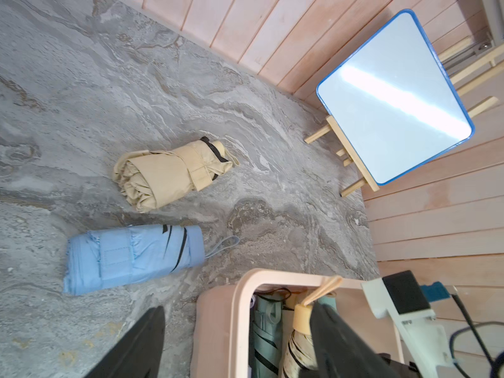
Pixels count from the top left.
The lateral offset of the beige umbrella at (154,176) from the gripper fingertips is 10.1 cm left.
